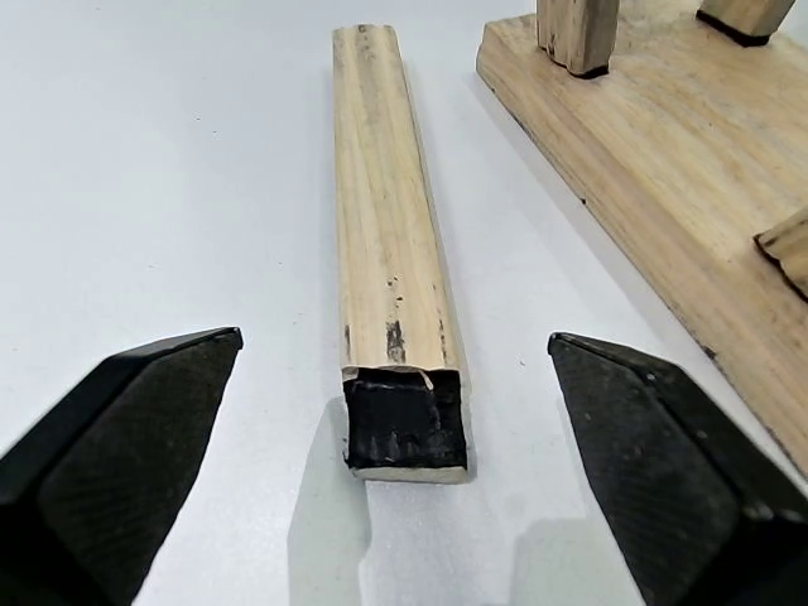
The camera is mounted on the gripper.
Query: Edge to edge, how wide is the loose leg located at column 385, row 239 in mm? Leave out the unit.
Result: 35
